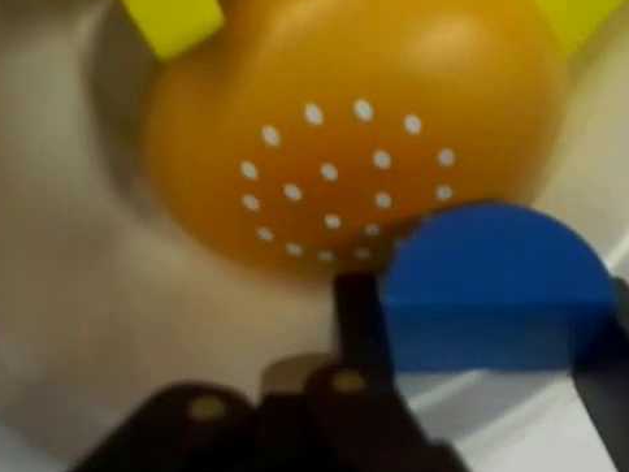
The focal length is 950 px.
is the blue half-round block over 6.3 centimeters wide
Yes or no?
No.

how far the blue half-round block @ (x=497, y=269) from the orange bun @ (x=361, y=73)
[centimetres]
3.8 centimeters.

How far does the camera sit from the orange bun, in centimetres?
14.4 centimeters.

